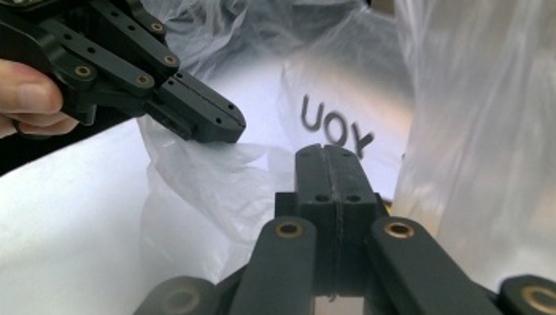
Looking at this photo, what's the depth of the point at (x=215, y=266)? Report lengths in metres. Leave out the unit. 0.349
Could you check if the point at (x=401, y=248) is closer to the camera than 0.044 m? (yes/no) No.
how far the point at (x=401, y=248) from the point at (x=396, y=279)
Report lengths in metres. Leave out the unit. 0.007
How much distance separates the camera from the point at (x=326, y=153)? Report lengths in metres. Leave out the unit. 0.114
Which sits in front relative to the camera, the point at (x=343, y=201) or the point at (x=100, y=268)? point at (x=343, y=201)
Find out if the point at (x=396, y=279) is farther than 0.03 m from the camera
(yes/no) Yes.
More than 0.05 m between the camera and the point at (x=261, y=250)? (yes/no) Yes.
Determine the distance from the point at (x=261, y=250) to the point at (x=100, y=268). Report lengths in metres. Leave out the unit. 0.356
